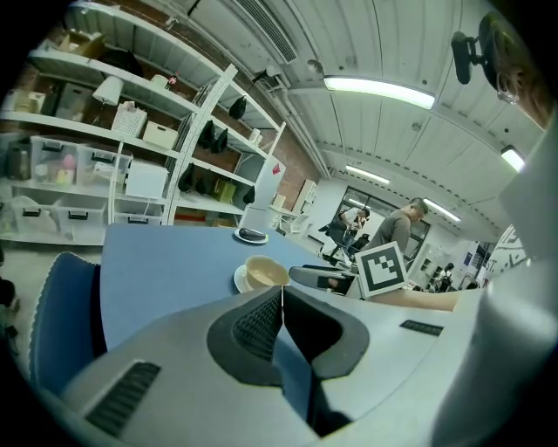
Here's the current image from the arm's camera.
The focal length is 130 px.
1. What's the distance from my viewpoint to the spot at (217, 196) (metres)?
Around 1.70 meters
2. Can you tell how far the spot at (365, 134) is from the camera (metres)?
Around 2.05 meters
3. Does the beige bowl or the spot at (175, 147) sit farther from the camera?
The spot at (175, 147)
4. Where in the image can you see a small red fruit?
I can't answer that: there isn't a small red fruit in the photo.
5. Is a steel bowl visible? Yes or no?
No
